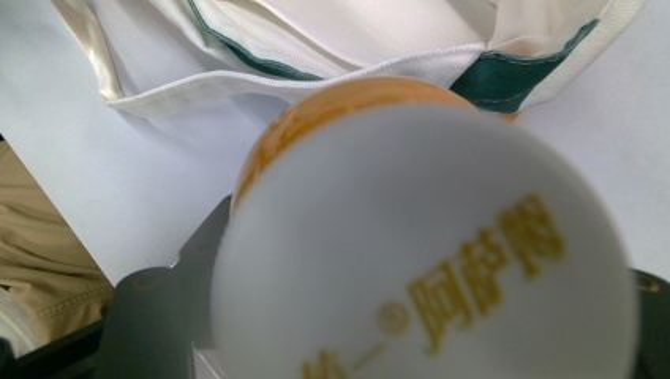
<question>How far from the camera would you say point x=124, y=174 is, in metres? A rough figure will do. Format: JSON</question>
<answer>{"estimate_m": 0.26}</answer>
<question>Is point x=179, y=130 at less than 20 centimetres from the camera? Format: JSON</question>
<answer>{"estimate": false}</answer>
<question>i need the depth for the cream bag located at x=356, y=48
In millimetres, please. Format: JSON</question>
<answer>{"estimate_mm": 240}</answer>
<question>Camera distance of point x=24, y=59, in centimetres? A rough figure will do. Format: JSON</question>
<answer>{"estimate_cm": 26}</answer>
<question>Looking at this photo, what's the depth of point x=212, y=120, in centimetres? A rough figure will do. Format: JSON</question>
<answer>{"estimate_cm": 25}</answer>
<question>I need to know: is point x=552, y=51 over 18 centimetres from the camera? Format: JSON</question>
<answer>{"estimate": false}</answer>
